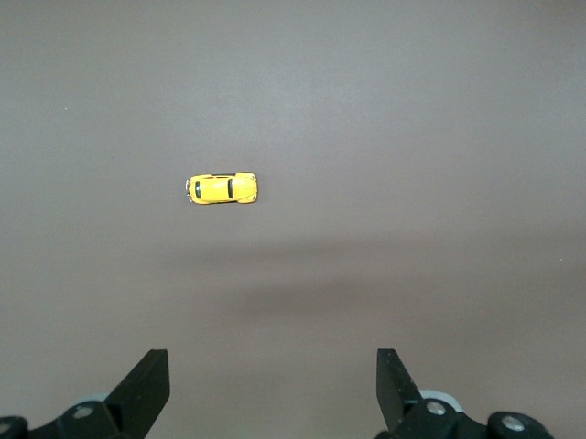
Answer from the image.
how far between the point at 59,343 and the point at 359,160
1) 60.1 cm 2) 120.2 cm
1) 60.1 cm
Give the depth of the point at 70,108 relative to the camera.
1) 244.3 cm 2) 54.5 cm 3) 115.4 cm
2) 54.5 cm
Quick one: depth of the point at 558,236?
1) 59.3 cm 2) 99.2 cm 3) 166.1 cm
1) 59.3 cm
